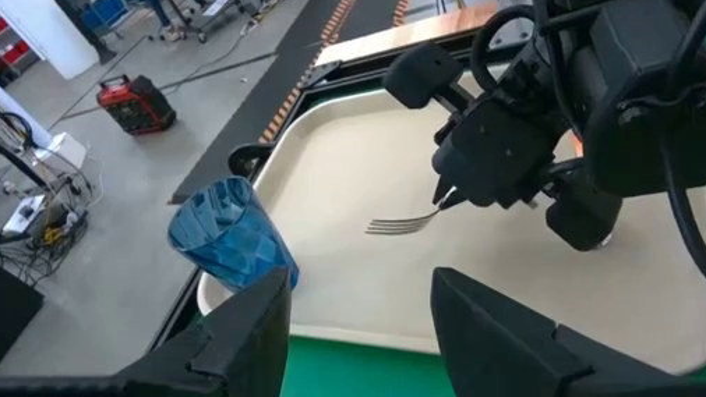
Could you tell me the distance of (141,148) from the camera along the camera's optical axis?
11.381ft

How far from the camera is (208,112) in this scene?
336.6 centimetres

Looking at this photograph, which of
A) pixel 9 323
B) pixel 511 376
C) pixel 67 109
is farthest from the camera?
pixel 67 109

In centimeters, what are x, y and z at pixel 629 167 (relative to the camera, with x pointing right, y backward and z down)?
(12.5, -21.2, -1.4)

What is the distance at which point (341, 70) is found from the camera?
28.91 inches

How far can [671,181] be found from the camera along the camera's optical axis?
21.1cm

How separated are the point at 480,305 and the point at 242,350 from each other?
4.4 cm

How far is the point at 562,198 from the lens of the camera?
0.998 feet

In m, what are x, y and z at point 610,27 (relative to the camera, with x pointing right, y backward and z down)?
(0.114, -0.209, -0.076)

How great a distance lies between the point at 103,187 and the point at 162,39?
2889 mm

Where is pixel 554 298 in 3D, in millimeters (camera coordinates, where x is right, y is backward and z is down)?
(146, -338, 74)

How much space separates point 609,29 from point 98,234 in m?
3.151

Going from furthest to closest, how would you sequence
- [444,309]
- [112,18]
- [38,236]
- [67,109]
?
[112,18]
[67,109]
[38,236]
[444,309]

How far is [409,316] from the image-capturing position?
37.5 centimetres

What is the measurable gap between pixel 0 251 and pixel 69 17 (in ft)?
12.028

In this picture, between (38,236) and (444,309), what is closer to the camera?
(444,309)

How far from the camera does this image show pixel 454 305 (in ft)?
0.307

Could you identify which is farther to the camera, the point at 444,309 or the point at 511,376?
the point at 444,309

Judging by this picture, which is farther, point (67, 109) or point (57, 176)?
point (67, 109)

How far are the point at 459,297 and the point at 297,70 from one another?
3.250 m

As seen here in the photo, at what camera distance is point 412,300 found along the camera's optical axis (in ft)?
1.267

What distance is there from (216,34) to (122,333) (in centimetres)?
352.9

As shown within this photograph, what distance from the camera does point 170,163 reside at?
120.01 inches
